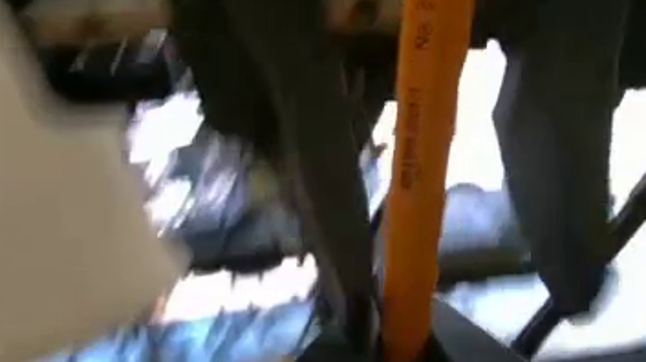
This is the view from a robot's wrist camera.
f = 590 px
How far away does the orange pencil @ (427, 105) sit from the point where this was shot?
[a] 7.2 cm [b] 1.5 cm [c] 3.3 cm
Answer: a
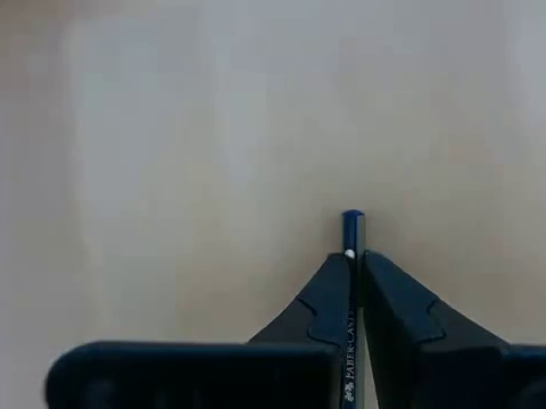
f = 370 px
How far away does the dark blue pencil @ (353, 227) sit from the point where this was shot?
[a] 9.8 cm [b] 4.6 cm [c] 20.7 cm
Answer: a
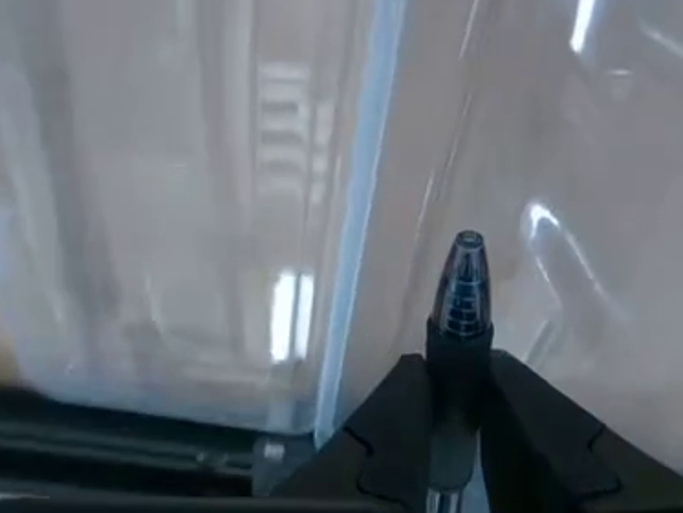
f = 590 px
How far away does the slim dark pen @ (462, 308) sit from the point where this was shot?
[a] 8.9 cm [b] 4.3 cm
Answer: a
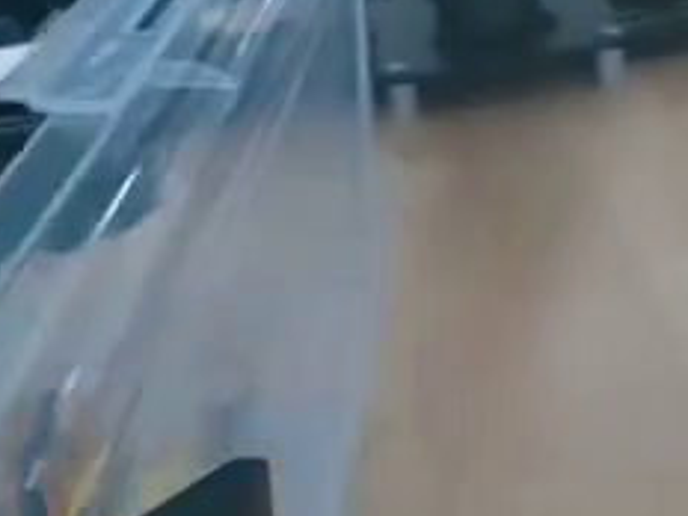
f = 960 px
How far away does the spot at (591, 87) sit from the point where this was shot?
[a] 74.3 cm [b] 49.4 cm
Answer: b
